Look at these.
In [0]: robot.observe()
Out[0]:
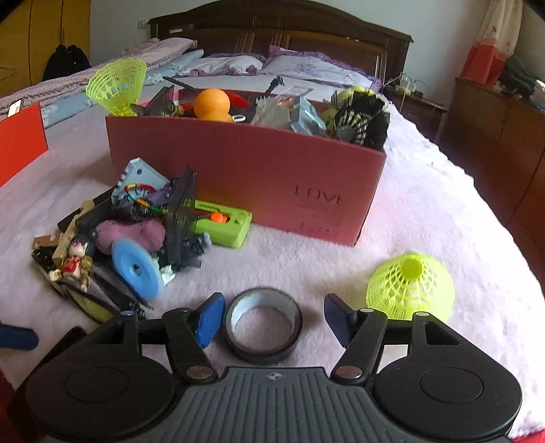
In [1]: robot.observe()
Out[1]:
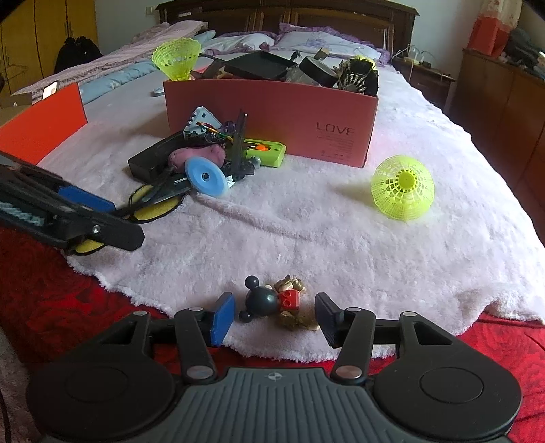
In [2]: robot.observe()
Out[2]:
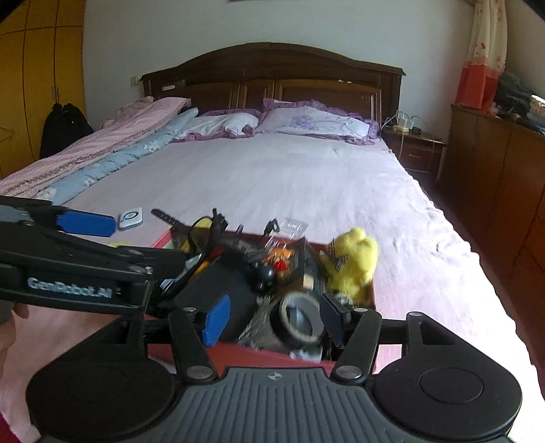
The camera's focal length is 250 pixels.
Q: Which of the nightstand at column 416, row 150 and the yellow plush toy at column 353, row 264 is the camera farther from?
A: The nightstand
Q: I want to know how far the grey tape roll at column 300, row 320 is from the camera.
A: Approx. 19.0 cm
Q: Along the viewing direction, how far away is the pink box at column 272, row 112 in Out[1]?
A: Approx. 27.3 cm
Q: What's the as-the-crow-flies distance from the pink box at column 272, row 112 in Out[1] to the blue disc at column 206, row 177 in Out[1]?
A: Approx. 11.2 cm
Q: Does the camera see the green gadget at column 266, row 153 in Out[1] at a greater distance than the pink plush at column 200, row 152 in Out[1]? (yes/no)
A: Yes
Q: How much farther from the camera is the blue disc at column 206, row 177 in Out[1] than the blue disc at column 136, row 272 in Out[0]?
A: 8.0 cm
